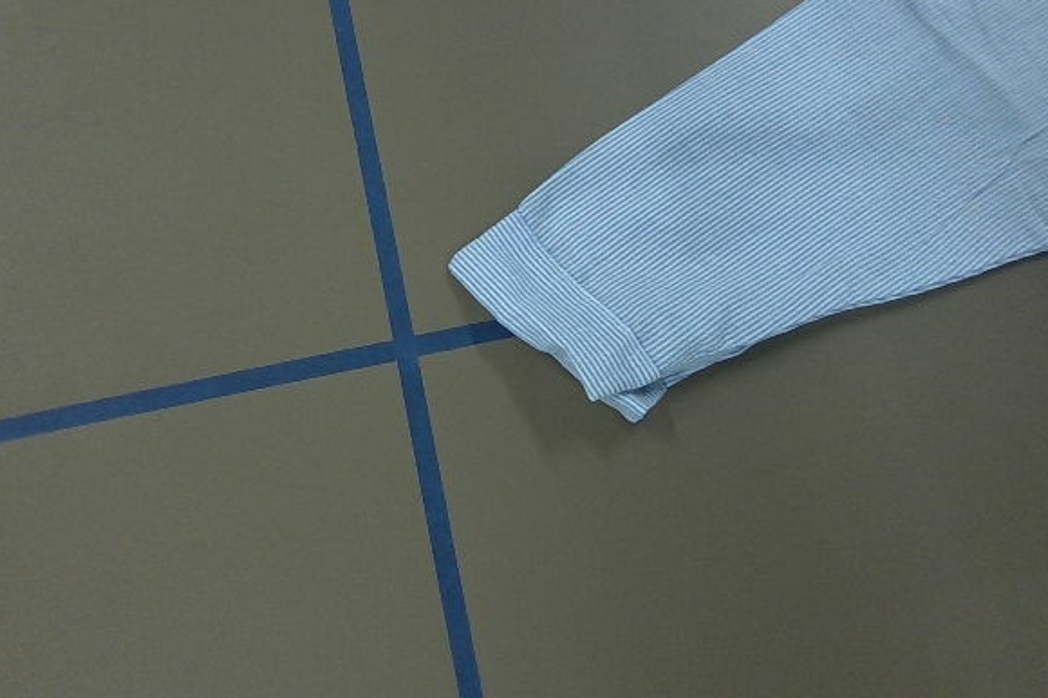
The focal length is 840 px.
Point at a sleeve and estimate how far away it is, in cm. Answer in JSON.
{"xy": [877, 154], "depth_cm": 42.6}
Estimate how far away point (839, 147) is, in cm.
42.4
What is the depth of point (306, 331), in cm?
39.0
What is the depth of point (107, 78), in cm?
40.9
